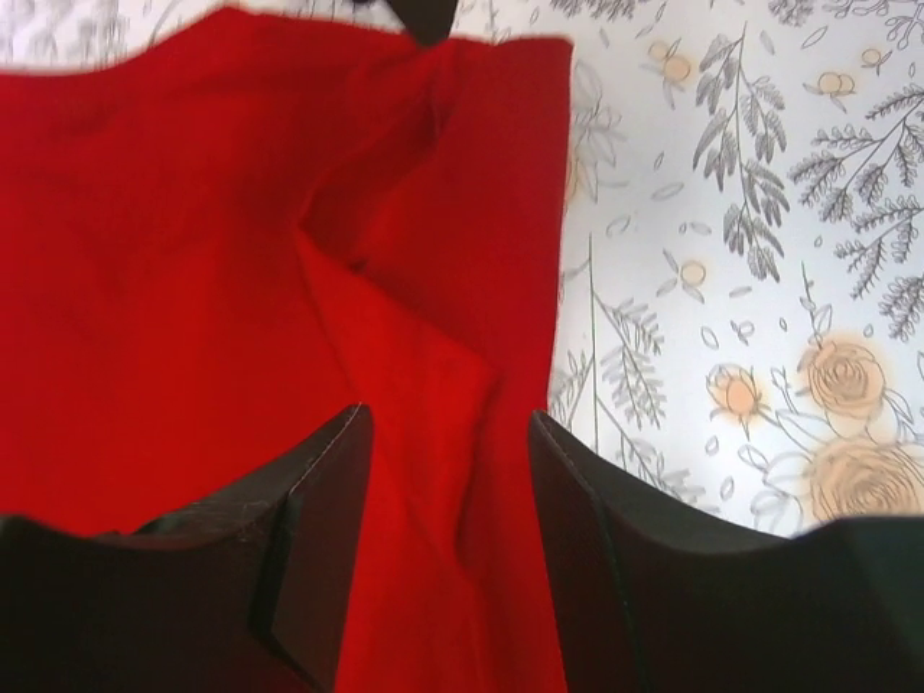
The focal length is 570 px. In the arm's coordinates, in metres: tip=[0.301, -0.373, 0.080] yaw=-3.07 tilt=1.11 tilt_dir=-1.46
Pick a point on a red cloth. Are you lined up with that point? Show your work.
Red cloth: at (277, 223)
Where the gripper would land if lowered vertically: (459, 435)
Gap right in the image ≈ -0.076 m
Gap up in the image ≈ 0.088 m
Image right, in the arm's axes = (cos(yaw), sin(yaw)) = (cos(-3.07), sin(-3.07)) = (-0.997, -0.072)
Image up, in the arm's axes = (-sin(yaw), cos(yaw)) = (0.072, -0.997)
Move = gap right × image right + gap up × image up = -0.076 × (-0.997, -0.072) + 0.088 × (0.072, -0.997) = (0.082, -0.082) m
Target = tip + move = (0.301, -0.373) + (0.082, -0.082) = (0.383, -0.455) m
Length of the move = √(0.082² + (-0.082)²) = 0.116 m
Lined up (within 0.02 m)? 0.116 ≥ 0.02, so no
